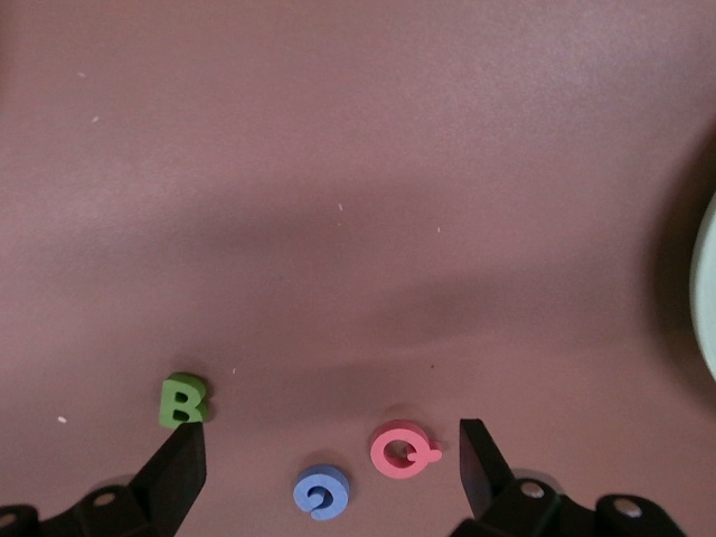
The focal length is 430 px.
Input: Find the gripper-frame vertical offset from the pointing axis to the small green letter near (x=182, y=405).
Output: You'd move 2.4 centimeters down.
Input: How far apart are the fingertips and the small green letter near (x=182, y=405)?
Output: Looks like 11.7 centimeters.
